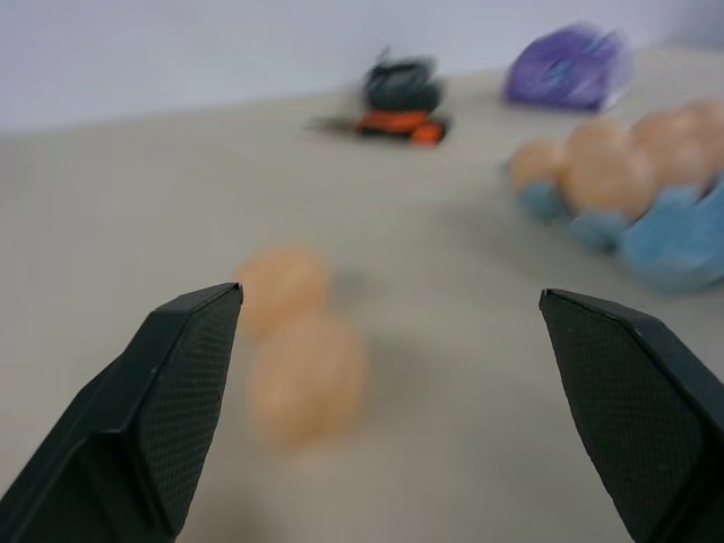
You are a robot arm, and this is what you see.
Checking the surface at (626,227) against the surface at (317,347), the farther from the camera turns out to be the surface at (626,227).
The range offset of the surface at (550,171) beyond the surface at (163,467) is 0.21 meters.
Looking through the camera, the surface at (566,154) is about 0.27 meters away.
A string stretched from the surface at (317,347) to the surface at (679,470) would measure 0.11 meters.
